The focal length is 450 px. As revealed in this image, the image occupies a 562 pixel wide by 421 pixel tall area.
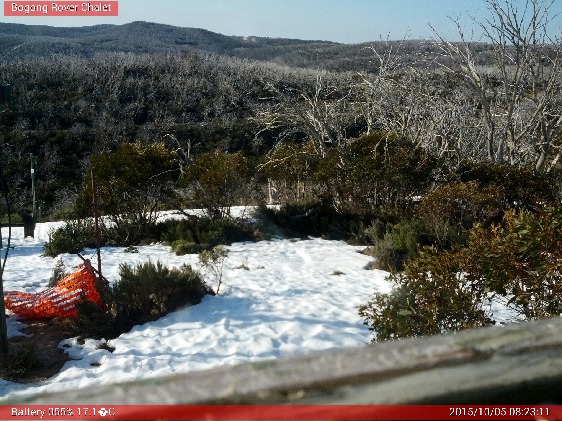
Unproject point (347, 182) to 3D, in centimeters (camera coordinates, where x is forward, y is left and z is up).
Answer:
(1001, -149, 64)

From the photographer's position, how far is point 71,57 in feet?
118

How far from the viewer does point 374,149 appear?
383 inches

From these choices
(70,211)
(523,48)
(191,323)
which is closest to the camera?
(191,323)

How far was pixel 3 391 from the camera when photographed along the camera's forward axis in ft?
10.9

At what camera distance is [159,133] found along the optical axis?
27906mm

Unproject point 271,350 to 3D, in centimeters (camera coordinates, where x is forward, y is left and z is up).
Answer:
(396, 9, -124)

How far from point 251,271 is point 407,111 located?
5497 millimetres

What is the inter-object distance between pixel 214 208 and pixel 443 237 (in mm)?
5031

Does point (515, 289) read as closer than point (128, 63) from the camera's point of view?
Yes

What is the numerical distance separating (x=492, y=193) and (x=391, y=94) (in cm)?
407

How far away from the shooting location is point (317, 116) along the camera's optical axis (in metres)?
11.0

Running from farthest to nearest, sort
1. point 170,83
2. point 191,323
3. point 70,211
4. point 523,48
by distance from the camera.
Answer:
point 170,83 > point 70,211 > point 523,48 > point 191,323

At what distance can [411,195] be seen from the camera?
31.7 feet

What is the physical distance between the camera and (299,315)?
4.79 m

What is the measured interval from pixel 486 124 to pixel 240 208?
6.05 m

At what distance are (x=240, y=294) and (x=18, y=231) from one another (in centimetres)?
827

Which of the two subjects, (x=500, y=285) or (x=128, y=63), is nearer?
(x=500, y=285)

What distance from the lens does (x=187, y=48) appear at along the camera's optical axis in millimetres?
49156

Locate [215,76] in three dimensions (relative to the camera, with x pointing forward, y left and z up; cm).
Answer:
(3581, 523, 1074)

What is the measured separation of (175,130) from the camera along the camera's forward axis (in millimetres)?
28734

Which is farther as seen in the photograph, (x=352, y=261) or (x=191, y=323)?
(x=352, y=261)

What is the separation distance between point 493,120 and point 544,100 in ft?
5.42
